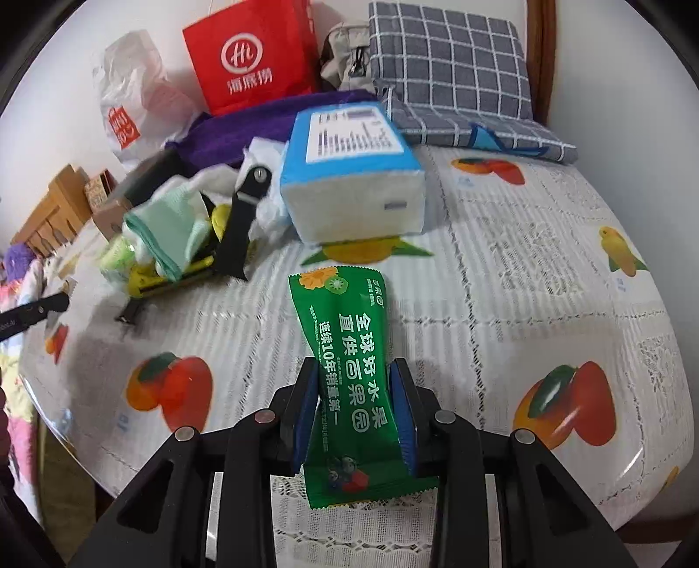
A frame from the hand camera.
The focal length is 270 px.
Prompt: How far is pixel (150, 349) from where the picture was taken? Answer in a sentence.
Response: Measured from the camera, pixel (150, 349) is 152 millimeters away.

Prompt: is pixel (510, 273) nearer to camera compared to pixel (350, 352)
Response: No.

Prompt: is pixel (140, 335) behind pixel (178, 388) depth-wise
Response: Yes.

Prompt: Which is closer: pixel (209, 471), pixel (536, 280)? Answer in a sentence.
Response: Between pixel (536, 280) and pixel (209, 471), the nearer to the camera turns out to be pixel (209, 471).

